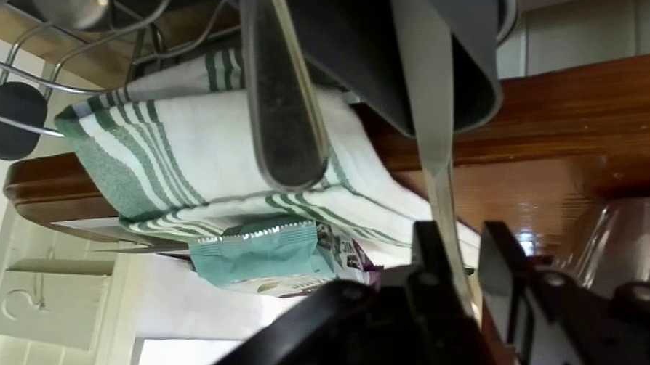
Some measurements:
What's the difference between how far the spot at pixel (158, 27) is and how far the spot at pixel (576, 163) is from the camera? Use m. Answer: ~0.134 meters
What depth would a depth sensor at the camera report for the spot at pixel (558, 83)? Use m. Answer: ~0.226 meters
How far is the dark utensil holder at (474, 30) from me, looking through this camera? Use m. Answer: ~0.163 meters
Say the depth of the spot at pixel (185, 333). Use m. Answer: ~2.571 meters
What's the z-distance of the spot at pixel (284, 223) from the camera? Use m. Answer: ~0.341 meters
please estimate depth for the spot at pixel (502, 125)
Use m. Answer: ~0.243 meters
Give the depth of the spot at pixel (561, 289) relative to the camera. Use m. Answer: ~0.118 meters
